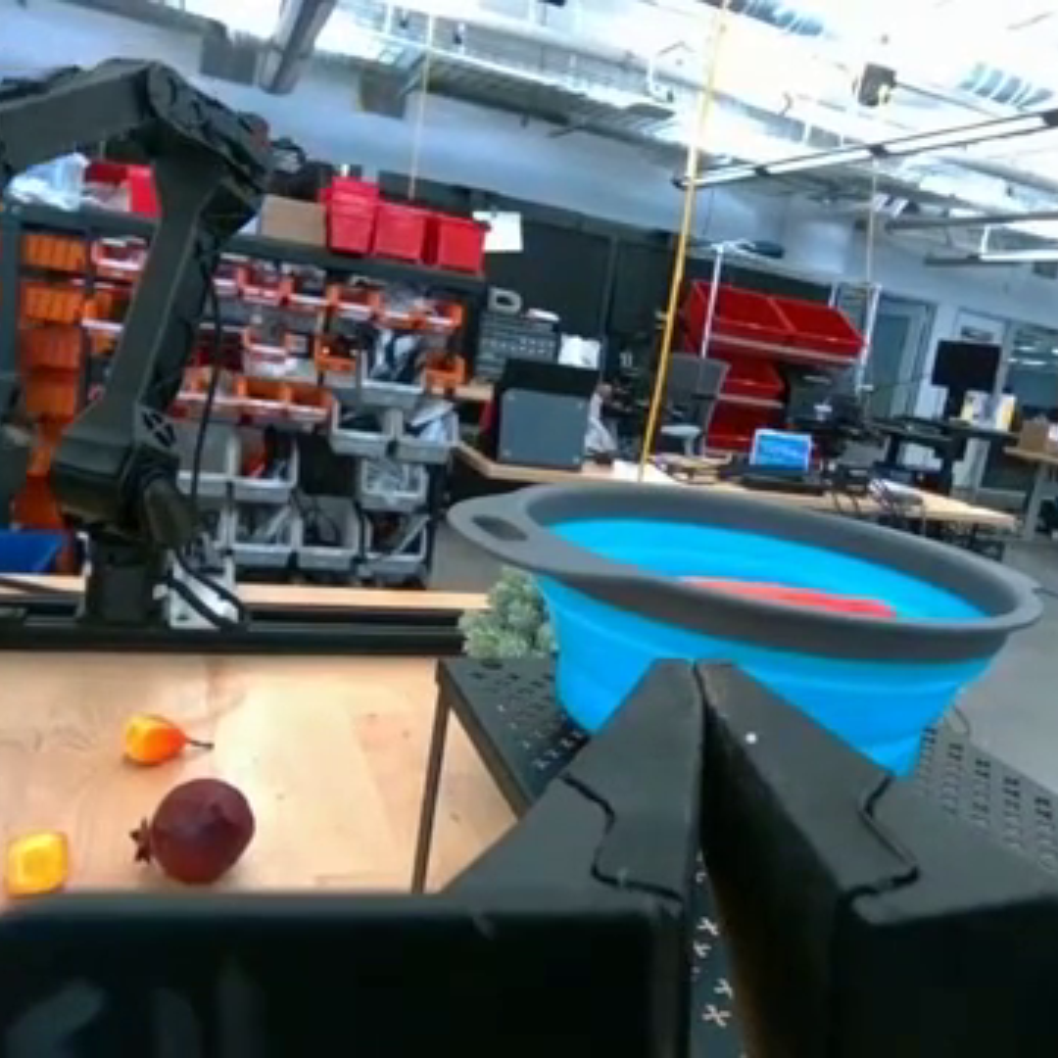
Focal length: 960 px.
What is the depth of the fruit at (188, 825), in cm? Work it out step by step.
Real size ≈ 4.4 cm
Edges: (163, 800), (227, 865)
Size in pixels = √((227 − 163)² + (865 − 800)²) = 91 px
Depth = focal length × real size / size in pixels = 960 × 4.4 / 91 = 46.4 cm
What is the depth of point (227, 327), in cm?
234.9
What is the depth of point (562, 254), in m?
5.147
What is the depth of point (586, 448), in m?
2.642
